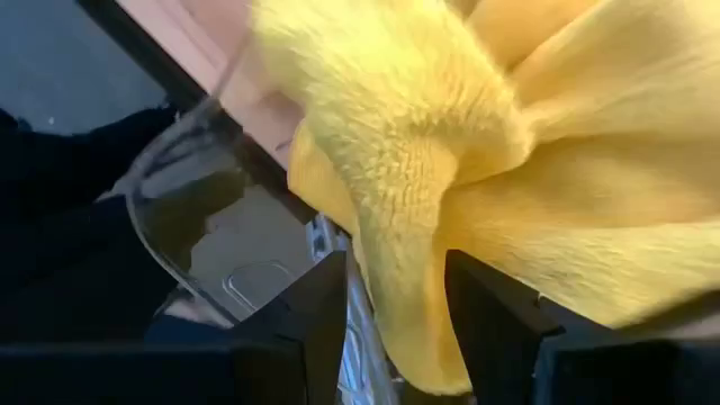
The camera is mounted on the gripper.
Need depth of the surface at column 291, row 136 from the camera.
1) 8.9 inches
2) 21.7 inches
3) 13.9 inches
1) 8.9 inches
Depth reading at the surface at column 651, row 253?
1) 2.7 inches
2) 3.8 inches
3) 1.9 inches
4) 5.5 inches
4) 5.5 inches
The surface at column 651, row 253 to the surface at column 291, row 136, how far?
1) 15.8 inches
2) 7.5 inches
2) 7.5 inches
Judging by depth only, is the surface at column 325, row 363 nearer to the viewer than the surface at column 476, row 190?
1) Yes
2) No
1) Yes
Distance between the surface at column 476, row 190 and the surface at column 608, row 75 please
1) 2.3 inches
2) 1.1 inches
1) 2.3 inches
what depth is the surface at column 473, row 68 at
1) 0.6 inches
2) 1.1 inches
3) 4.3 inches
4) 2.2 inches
3) 4.3 inches
